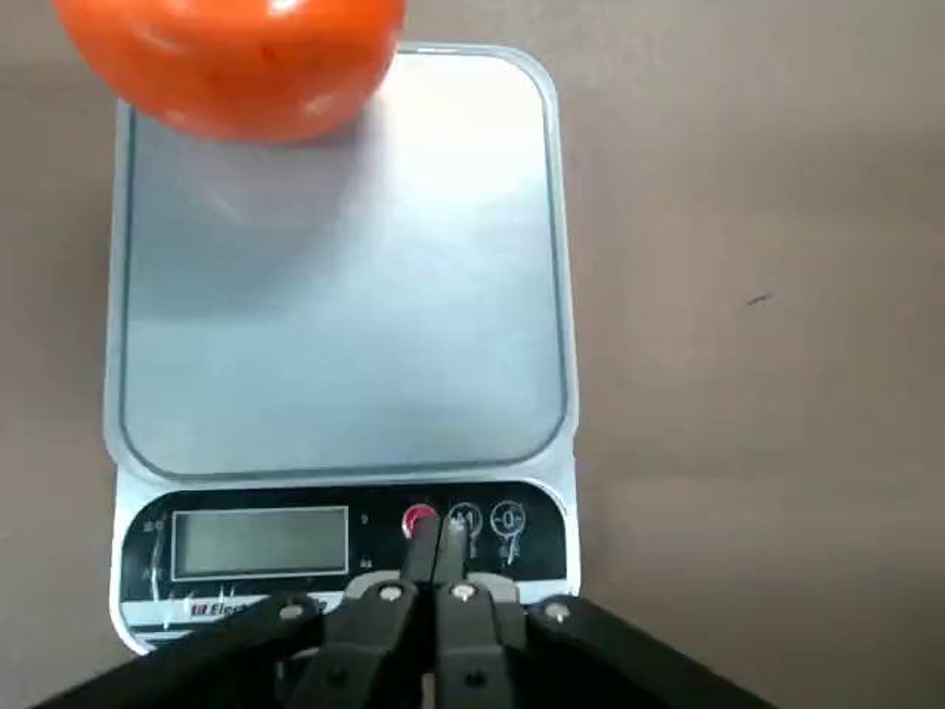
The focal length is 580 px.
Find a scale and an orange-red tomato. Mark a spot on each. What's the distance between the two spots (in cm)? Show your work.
Scale: at (341, 279), depth ≈ 17.9 cm
Orange-red tomato: at (236, 58), depth ≈ 12.8 cm
Offset across the image ≈ 4.4 cm
Depth offset = 17.9 − 12.8 = 5.1 cm
Straight-line distance = √(offset across the image² + depth offset²) = √(4.4² + 5.1²) = 6.7 cm
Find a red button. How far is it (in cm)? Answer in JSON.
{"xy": [420, 520], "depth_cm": 14.9}
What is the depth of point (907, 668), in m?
0.219
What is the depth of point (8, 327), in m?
0.199
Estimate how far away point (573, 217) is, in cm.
23.1
